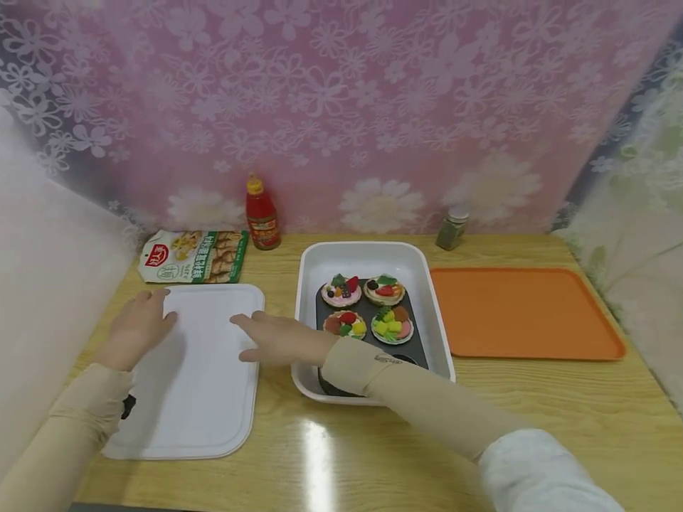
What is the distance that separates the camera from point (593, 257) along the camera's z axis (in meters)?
0.75

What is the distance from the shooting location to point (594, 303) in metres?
0.70

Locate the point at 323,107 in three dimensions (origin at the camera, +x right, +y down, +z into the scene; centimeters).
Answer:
(-3.1, -27.2, 56.5)

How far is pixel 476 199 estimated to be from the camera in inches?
30.28

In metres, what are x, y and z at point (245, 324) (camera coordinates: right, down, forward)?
(-0.145, 0.115, 0.505)

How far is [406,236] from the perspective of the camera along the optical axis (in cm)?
85.5

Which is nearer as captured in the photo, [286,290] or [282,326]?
[282,326]

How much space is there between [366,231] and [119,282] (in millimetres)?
584

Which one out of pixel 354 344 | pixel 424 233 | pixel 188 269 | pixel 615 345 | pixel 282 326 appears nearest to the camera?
pixel 354 344

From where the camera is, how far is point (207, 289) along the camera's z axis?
0.70m

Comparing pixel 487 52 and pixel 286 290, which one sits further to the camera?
pixel 286 290

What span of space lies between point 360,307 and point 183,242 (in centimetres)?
47.8

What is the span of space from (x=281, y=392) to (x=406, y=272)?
0.37 meters

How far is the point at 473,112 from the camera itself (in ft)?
1.95

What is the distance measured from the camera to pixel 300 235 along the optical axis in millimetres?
833

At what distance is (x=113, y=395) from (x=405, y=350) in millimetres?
434

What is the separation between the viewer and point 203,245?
807 millimetres

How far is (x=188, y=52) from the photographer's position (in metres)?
0.47

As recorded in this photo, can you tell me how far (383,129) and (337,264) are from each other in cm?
32.1

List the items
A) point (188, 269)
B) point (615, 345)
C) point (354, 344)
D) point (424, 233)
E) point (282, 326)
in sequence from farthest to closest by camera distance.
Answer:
point (424, 233) > point (188, 269) > point (615, 345) > point (282, 326) > point (354, 344)

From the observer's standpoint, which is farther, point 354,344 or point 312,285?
point 312,285

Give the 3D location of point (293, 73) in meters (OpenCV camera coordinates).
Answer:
(-0.073, -0.309, 0.518)

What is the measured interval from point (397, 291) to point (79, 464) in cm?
53.3
